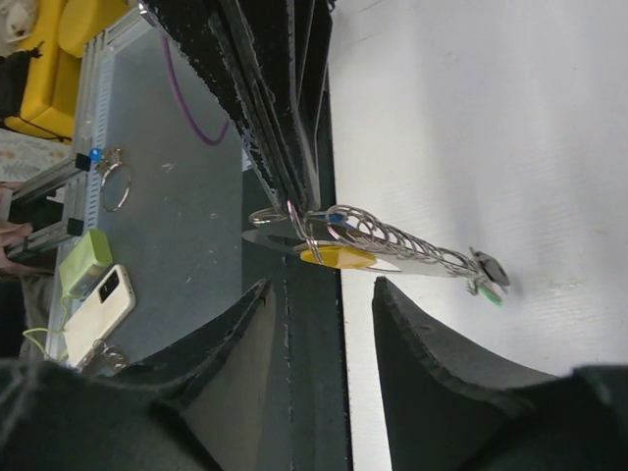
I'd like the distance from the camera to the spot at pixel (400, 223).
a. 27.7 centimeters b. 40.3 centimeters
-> b. 40.3 centimeters
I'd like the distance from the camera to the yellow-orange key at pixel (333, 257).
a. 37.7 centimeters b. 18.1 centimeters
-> b. 18.1 centimeters
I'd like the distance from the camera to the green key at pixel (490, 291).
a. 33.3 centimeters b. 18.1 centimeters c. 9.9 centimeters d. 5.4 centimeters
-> a. 33.3 centimeters
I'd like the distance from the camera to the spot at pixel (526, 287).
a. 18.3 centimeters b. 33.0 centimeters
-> b. 33.0 centimeters
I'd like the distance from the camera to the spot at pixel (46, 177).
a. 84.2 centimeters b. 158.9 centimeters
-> a. 84.2 centimeters
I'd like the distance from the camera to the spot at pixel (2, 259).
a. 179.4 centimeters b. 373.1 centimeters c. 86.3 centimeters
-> c. 86.3 centimeters
